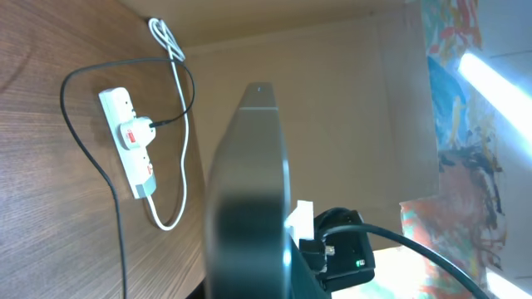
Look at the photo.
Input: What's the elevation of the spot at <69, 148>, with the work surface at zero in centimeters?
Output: 0.0 centimeters
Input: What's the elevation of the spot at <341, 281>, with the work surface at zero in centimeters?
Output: 32.9 centimeters
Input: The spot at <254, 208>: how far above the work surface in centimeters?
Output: 28.9 centimeters
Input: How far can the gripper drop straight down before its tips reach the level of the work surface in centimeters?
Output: 28.4 centimeters
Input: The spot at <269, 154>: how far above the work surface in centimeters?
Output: 29.3 centimeters
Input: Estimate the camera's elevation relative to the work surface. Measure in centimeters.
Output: 29.7 centimeters
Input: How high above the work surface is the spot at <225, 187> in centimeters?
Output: 28.4 centimeters
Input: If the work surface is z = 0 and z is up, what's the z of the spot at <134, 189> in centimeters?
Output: 0.0 centimeters
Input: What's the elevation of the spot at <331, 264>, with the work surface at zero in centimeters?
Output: 32.1 centimeters
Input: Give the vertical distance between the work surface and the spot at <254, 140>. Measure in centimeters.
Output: 29.0 centimeters
